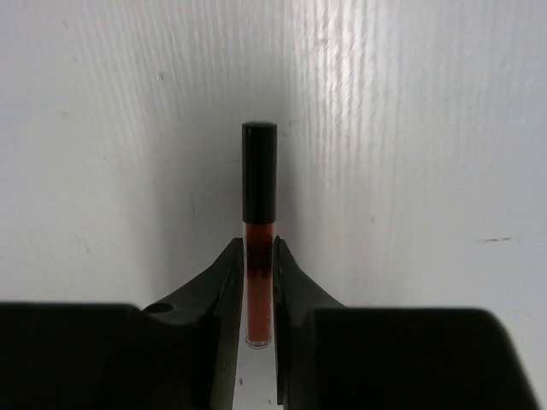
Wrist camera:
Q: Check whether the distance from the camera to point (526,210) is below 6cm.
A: No.
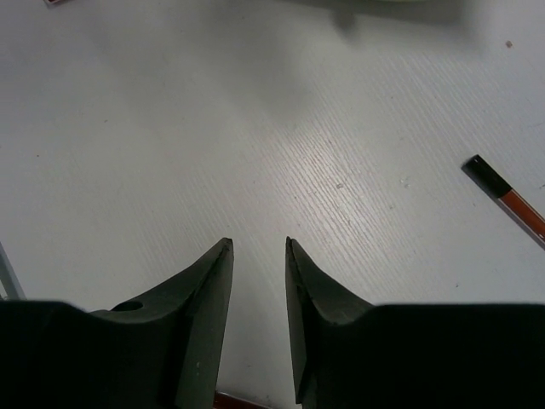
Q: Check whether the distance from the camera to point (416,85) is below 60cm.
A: Yes.
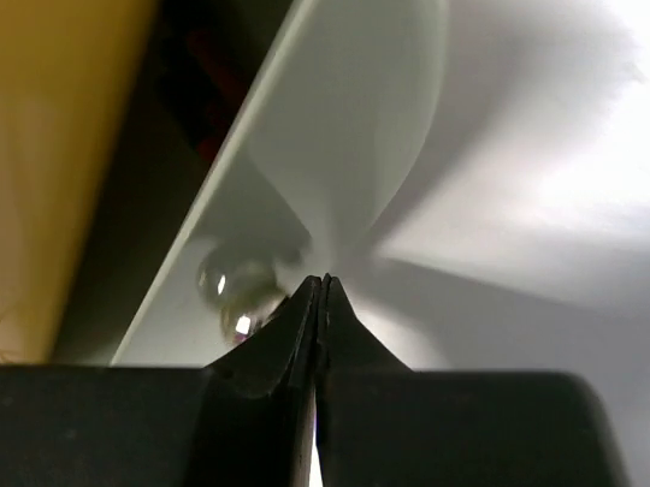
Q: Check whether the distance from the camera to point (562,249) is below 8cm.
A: No.
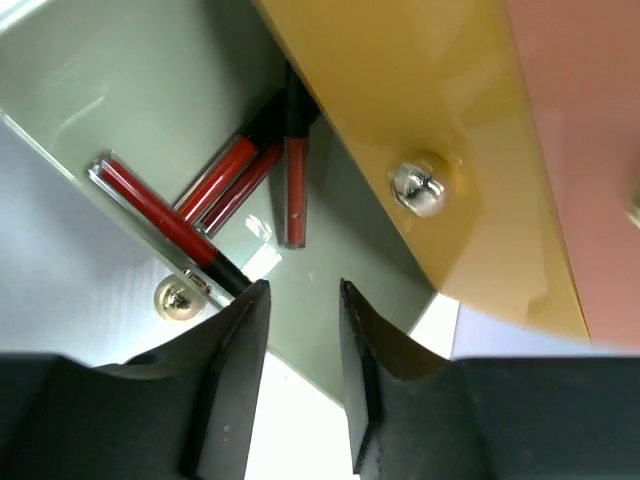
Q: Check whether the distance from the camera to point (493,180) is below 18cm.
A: Yes.
